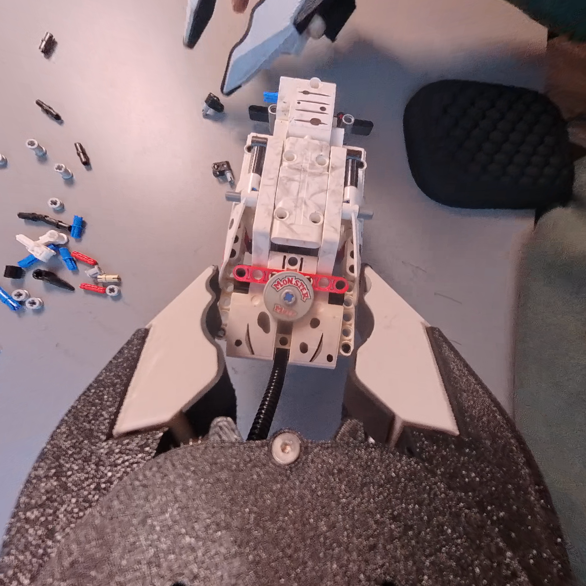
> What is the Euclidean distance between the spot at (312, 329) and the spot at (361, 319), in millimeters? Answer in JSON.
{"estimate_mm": 26}
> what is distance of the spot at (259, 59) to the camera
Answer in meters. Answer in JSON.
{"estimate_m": 0.168}
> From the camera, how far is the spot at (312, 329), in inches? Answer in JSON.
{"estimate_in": 4.8}
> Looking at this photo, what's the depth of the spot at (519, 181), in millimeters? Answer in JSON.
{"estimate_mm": 235}
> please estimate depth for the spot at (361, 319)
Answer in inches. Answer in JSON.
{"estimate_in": 4.2}
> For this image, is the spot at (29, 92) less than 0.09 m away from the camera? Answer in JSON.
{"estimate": false}
